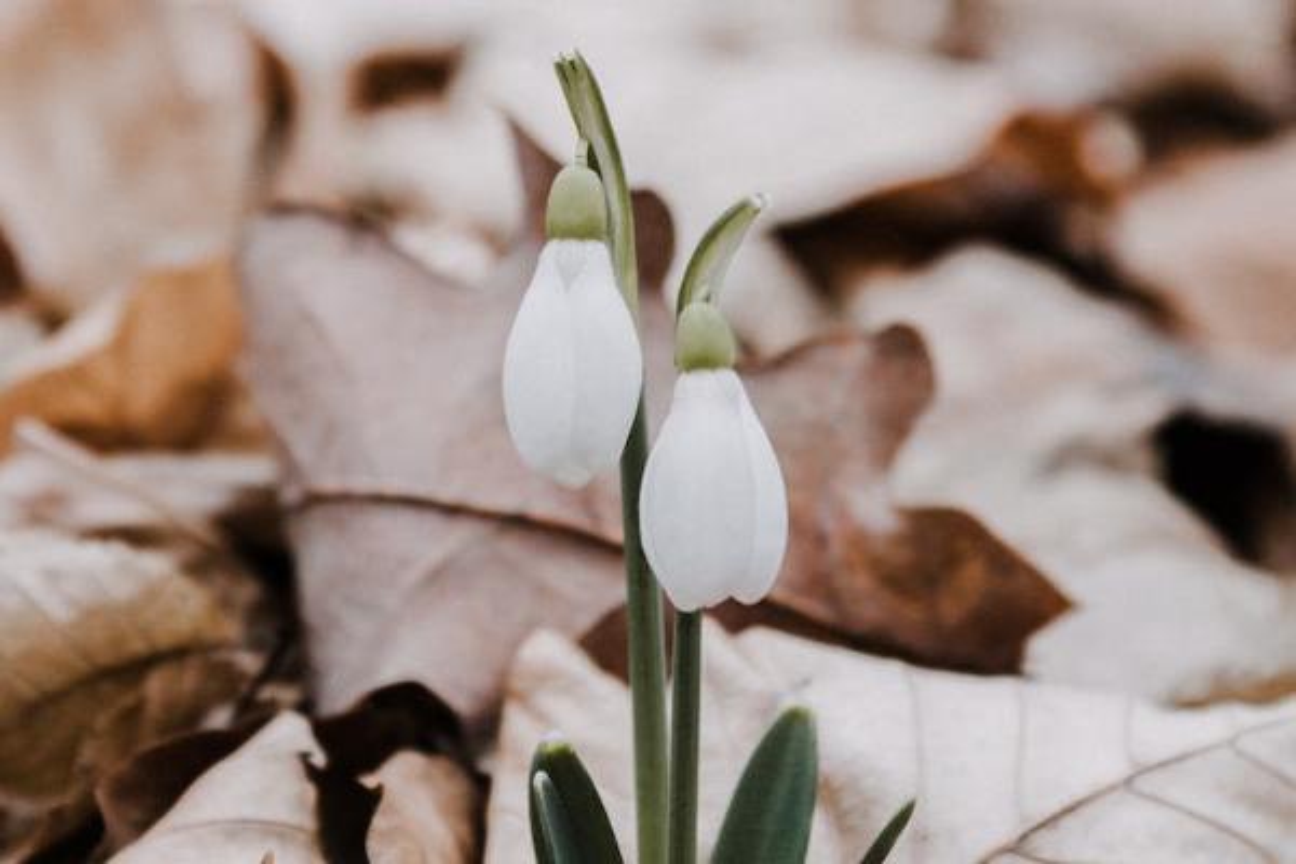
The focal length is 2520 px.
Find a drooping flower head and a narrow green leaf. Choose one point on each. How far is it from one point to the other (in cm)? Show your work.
Drooping flower head: pixel (573, 344), depth: about 18.1 cm
Narrow green leaf: pixel (603, 165), depth: about 19.0 cm
Difference across the image: about 1.4 cm
Depth difference = 19.0 - 18.1 = 0.9 cm
Straight-line distance = sqrt(difference across the image^2 + depth difference^2) = sqrt(1.4^2 + 0.9^2) = 1.7 cm
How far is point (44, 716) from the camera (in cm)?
24.5
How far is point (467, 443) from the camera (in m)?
0.270
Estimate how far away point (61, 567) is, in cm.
24.9
